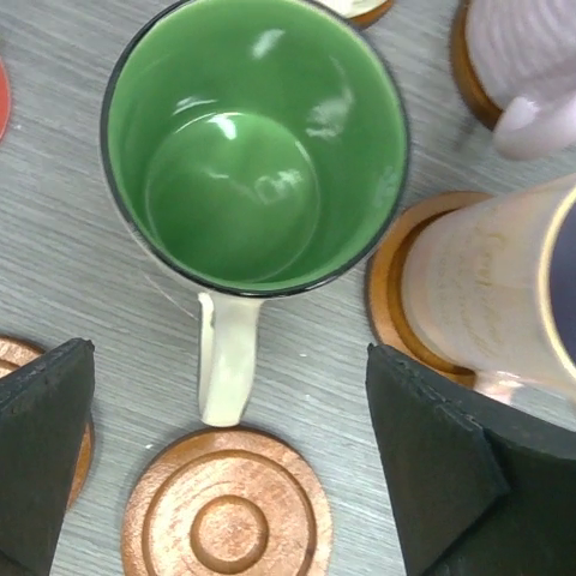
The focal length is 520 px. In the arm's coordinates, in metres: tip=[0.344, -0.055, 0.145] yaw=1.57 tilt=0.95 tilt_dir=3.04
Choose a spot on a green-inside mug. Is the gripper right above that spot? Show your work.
Green-inside mug: at (257, 144)
Where the gripper would land: (219, 349)
Offset right in the image ≈ 0.028 m
Offset up in the image ≈ 0.102 m
Image right, in the arm's axes = (cos(yaw), sin(yaw)) = (cos(1.57), sin(1.57)) = (0.001, 1.000)
Image up, in the arm's axes = (-sin(yaw), cos(yaw)) = (-1.000, 0.001)
Move = offset right × image right + offset up × image up = 0.028 × (0.001, 1.000) + 0.102 × (-1.000, 0.001) = (-0.102, 0.028) m
New position = tip + move = (0.344, -0.055) + (-0.102, 0.028) = (0.242, -0.027) m
Distance to move = √((-0.102)² + 0.028²) = 0.106 m
Lined up (within 0.02 m)? 0.106 ≥ 0.02, so no
